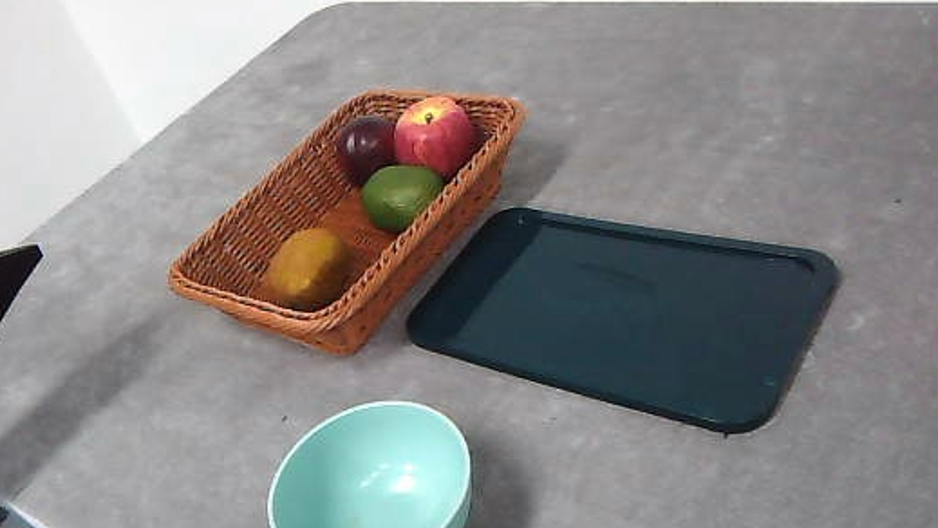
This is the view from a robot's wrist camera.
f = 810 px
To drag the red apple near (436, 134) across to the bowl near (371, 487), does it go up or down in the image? down
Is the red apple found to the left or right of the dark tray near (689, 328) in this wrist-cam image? left
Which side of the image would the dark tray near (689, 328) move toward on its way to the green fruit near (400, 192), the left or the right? left
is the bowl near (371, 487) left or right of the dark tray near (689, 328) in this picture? left
